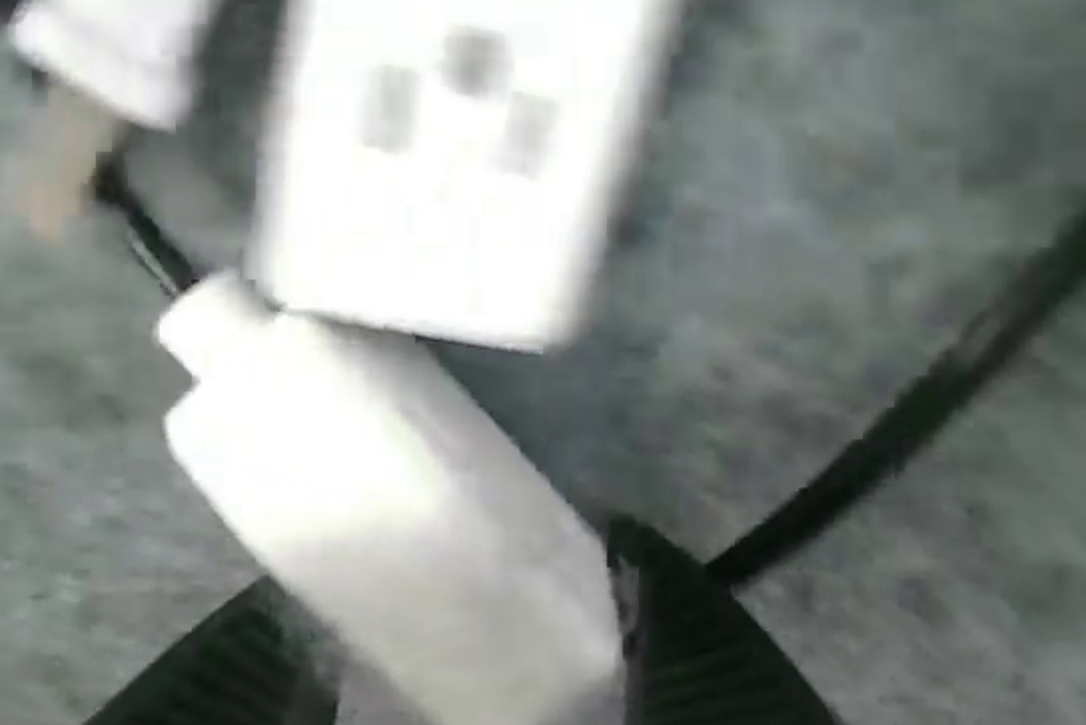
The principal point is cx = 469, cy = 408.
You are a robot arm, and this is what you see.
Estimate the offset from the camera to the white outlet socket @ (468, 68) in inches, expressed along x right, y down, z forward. (0.0, -1.1, 3.0)
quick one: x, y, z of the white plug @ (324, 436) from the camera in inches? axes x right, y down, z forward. (-0.6, 0.1, 3.6)
